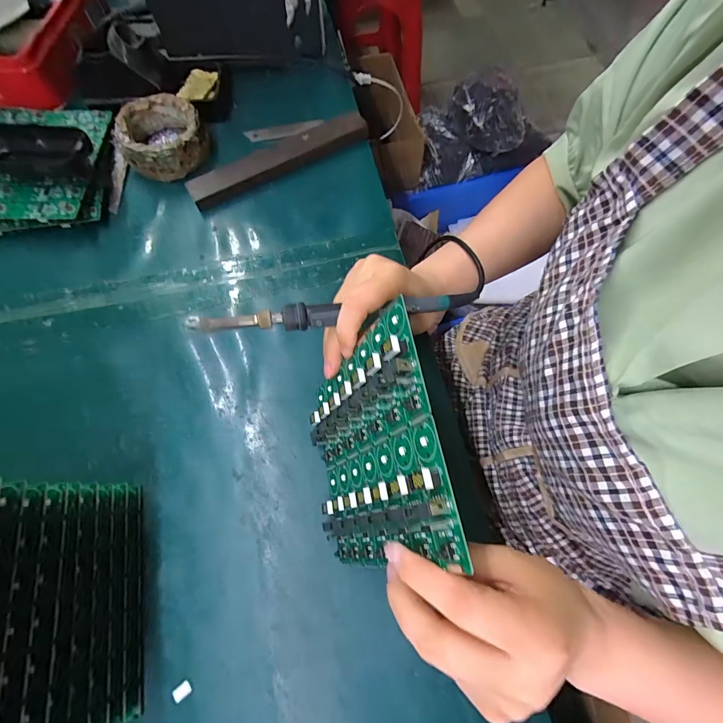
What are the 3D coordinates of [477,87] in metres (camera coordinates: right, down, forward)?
(0.289, -0.681, 0.929)

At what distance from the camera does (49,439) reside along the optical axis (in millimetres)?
310

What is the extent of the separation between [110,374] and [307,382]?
0.587ft

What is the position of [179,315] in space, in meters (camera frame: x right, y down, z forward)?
(-0.171, -0.044, 0.352)

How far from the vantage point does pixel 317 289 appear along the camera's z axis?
1.191 ft

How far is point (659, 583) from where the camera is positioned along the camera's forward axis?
183 mm

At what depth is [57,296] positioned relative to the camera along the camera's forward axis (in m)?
0.358

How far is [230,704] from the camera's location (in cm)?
24.8

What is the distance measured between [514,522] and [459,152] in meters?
0.964

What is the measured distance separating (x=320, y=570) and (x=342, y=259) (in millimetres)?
276

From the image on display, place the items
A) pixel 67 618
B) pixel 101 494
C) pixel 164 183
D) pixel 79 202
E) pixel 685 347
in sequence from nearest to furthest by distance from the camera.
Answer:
1. pixel 685 347
2. pixel 67 618
3. pixel 101 494
4. pixel 79 202
5. pixel 164 183

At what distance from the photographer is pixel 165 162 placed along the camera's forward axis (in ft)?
1.272

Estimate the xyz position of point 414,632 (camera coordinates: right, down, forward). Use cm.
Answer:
(2.4, 12.2, 16.8)

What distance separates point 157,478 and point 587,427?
0.305 m

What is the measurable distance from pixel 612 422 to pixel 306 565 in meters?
0.228

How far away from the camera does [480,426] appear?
0.399m

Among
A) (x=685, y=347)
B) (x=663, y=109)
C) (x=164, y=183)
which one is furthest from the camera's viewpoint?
(x=164, y=183)

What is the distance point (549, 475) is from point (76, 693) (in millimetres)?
316

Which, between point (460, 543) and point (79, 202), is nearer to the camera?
point (460, 543)

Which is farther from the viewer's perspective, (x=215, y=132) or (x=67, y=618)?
(x=215, y=132)

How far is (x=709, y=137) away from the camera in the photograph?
6.71 inches

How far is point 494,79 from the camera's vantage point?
93.5 cm

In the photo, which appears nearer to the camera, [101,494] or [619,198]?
[619,198]
